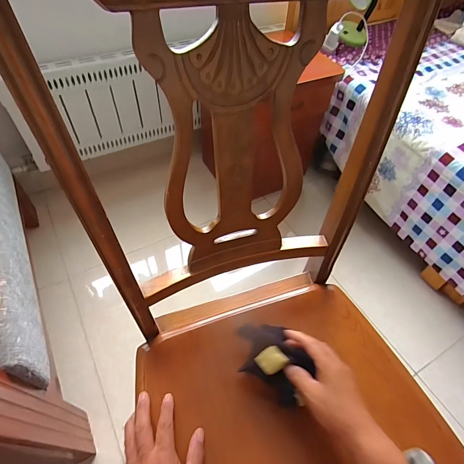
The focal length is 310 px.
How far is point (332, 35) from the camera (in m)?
1.10
